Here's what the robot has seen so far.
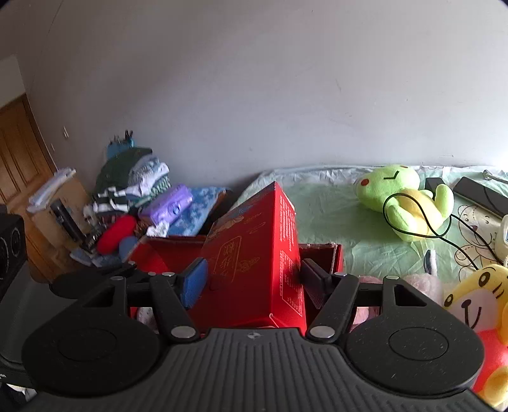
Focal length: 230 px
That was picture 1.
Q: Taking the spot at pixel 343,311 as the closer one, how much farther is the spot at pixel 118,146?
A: Subtracting the depth of the spot at pixel 343,311 from that of the spot at pixel 118,146 gives 0.878 m.
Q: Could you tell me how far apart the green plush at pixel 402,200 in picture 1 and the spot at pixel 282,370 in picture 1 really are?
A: A straight line from the green plush at pixel 402,200 in picture 1 to the spot at pixel 282,370 in picture 1 would be 0.362 m long.
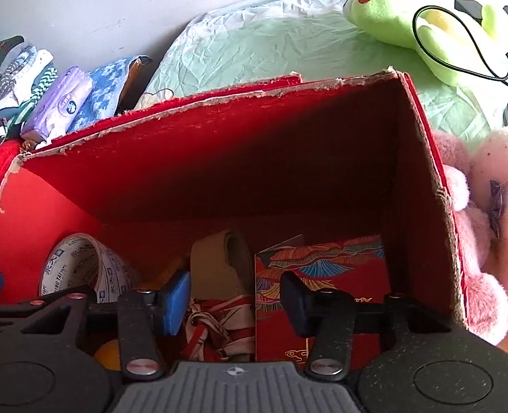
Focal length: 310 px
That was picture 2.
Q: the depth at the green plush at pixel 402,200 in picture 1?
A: Seen from the camera, the green plush at pixel 402,200 in picture 1 lies at a depth of 0.323 m.
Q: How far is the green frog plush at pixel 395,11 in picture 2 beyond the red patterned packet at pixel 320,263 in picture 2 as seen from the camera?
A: Measured from the camera, the green frog plush at pixel 395,11 in picture 2 sits behind the red patterned packet at pixel 320,263 in picture 2 by 0.078 m.
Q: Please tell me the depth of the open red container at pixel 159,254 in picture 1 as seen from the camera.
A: The scene depth at the open red container at pixel 159,254 in picture 1 is 0.358 m.
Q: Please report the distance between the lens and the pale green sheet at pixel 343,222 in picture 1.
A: The camera sees the pale green sheet at pixel 343,222 in picture 1 at a depth of 0.445 m.
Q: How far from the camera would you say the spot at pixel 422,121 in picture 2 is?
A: As far as I can tell, the spot at pixel 422,121 in picture 2 is 0.111 m from the camera.
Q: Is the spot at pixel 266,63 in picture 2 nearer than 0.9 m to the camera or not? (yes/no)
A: Yes
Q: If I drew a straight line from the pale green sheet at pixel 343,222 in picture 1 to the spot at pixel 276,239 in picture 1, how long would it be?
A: distance from the pale green sheet at pixel 343,222 in picture 1 to the spot at pixel 276,239 in picture 1 is roughly 0.356 m
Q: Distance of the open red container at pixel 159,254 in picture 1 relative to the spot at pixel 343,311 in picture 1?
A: The straight-line distance between the spot at pixel 343,311 in picture 1 and the open red container at pixel 159,254 in picture 1 is 0.348 m.
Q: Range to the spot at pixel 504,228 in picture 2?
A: The camera sees the spot at pixel 504,228 in picture 2 at a depth of 0.138 m.
